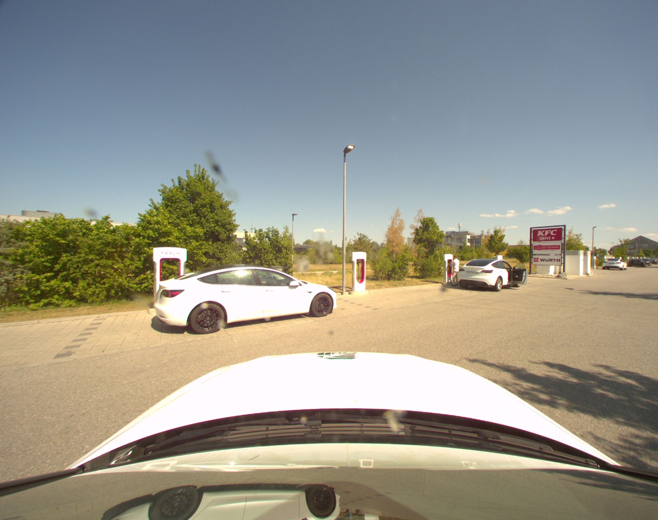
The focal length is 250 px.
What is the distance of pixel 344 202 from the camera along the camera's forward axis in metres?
10.5

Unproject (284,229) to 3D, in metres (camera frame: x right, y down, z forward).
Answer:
(-6.78, -4.01, 33.95)

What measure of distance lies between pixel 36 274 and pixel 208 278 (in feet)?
18.7

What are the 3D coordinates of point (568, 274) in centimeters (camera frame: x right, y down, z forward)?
(2149, 144, 2255)

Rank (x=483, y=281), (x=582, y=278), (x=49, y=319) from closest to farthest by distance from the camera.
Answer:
(x=49, y=319) → (x=483, y=281) → (x=582, y=278)

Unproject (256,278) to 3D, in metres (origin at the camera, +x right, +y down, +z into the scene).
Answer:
(-1.86, 0.48, 5.96)

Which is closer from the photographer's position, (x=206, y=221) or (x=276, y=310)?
(x=276, y=310)

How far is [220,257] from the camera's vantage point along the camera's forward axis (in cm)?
1220

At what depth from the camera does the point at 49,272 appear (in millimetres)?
7378

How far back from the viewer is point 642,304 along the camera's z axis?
845 cm

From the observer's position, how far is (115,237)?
25.8ft

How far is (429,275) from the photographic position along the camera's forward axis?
17.8m

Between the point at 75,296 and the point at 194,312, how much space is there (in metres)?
5.83

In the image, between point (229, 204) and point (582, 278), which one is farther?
point (582, 278)

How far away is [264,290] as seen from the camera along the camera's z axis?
6.04 meters

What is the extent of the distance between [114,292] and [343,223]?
8479mm

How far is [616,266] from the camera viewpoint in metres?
34.3

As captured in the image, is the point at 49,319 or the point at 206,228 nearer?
the point at 49,319

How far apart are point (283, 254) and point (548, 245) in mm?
23535

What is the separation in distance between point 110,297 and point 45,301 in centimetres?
153

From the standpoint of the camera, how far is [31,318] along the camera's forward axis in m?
6.02

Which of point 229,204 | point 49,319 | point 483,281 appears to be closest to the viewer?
point 49,319

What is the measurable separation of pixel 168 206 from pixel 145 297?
508 centimetres
